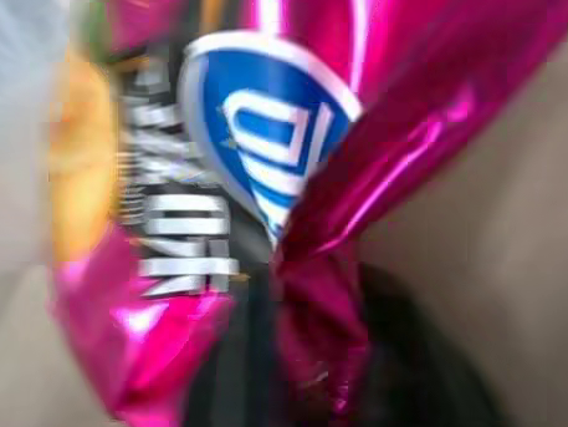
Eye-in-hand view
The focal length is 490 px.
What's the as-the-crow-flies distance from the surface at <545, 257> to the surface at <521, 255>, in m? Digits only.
0.004
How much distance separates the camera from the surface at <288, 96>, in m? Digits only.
0.076
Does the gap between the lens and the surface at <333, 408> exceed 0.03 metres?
yes
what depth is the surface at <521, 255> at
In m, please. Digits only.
0.087
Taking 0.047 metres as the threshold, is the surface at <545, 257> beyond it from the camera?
yes
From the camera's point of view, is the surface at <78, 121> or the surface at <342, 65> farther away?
surface at <78, 121>
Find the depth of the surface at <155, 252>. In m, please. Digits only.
0.101
